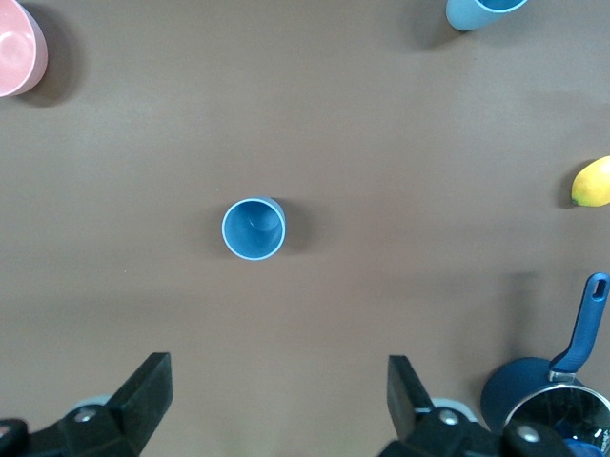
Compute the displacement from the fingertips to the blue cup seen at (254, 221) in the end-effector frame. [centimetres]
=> left 6.4; up 2.7; forward 39.8
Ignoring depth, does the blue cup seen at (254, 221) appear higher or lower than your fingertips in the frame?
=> higher
